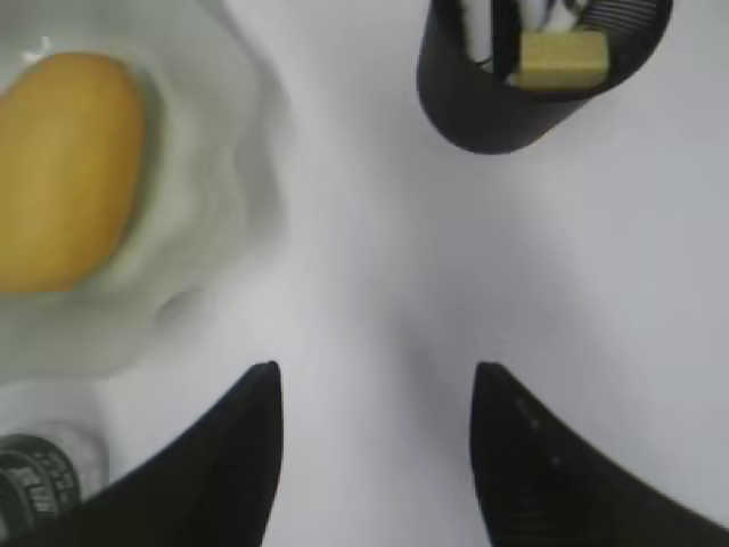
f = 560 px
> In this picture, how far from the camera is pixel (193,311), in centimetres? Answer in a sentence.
Seen from the camera, pixel (193,311) lies at a depth of 28.7 centimetres.
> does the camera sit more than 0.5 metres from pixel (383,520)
No
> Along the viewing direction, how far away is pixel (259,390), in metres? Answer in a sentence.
Along the camera's viewing axis, pixel (259,390) is 0.102 metres out.
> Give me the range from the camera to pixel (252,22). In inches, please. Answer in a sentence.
Pixel (252,22) has a depth from the camera of 11.3 inches.
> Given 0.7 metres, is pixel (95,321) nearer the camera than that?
Yes
